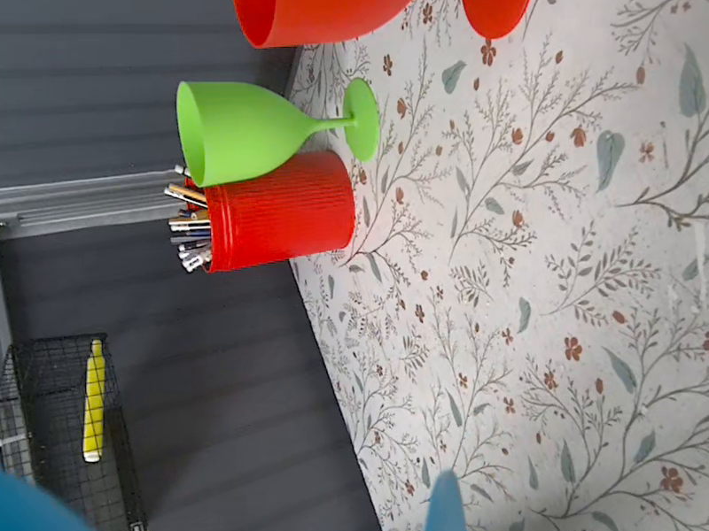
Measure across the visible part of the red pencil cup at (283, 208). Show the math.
Actual size ~ 14.8 cm
Opposite edges: (211, 222), (352, 195)
Apparent size = sqrt((352 - 211)**2 + (222 - 195)**2) = 144 px
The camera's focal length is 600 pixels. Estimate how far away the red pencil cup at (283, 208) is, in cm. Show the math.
Depth = focal length * actual size / apparent size = 600 * 14.8 / 144 = 61.7 cm
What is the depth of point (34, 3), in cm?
56.8
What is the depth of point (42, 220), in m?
0.783
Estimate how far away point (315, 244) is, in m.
0.650
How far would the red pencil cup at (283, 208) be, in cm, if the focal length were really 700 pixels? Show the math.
Depth = focal length * actual size / apparent size = 700 * 14.8 / 144 = 71.9 cm
